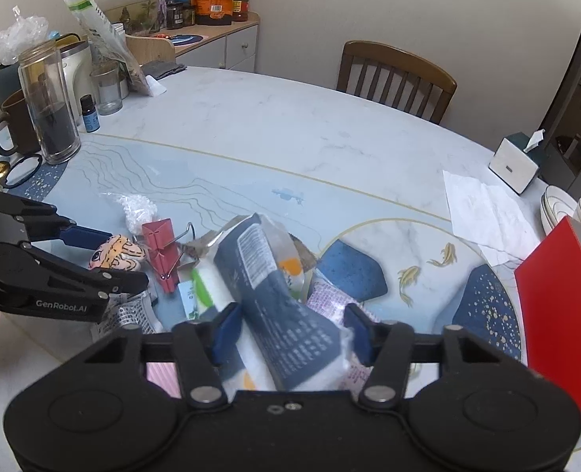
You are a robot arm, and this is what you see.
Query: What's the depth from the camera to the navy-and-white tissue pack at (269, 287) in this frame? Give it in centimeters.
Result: That's 12.8 centimeters.
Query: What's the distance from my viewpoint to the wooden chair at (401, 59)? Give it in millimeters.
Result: About 909 millimeters.
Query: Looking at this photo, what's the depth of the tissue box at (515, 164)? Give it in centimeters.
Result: 40.2 centimeters or so.
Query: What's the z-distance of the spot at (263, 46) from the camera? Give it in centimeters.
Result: About 105.2 centimeters.
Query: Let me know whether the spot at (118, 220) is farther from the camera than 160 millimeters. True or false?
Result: True
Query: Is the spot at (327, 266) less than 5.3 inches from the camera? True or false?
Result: False
